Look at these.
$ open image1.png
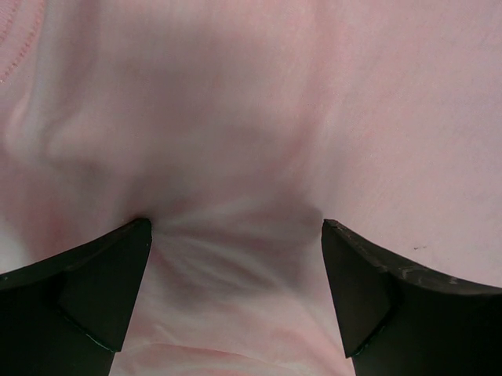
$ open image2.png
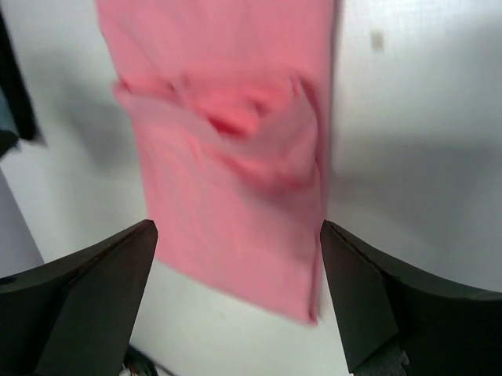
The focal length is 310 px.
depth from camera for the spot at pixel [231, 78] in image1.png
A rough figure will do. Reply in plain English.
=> Maybe 127 millimeters.
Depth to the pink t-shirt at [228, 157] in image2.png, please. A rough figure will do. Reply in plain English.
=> I'd estimate 236 millimeters.
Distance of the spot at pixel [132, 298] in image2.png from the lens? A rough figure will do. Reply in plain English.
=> 118 millimeters from the camera.
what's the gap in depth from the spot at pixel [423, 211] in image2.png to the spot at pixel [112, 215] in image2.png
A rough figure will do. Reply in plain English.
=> Just about 230 millimeters.
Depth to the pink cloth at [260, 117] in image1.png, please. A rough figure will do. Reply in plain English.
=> 135 millimeters, roughly.
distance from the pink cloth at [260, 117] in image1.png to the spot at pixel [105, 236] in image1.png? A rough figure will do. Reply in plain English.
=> Estimated: 80 millimeters.
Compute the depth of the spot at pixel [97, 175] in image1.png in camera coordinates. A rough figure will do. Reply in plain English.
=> About 137 millimeters from the camera.
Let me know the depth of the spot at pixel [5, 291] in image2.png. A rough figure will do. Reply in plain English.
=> Roughly 62 millimeters from the viewpoint.
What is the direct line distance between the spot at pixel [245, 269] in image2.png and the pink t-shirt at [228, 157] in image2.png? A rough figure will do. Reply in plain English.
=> It comes to 115 millimeters.
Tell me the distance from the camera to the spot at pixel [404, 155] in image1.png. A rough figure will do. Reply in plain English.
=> It's 153 millimeters away.
